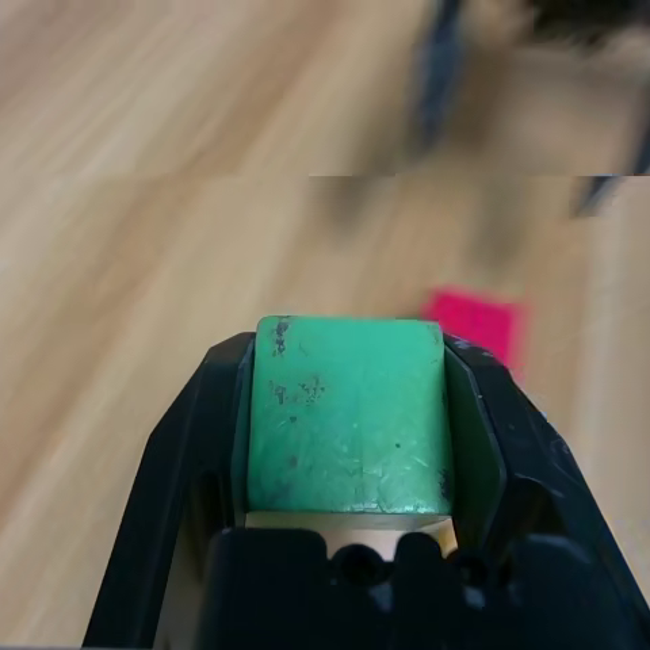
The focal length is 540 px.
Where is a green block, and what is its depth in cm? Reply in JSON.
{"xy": [350, 400], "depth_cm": 10.2}
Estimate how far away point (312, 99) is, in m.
0.340
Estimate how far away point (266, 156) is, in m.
0.317
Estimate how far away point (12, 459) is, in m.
0.230
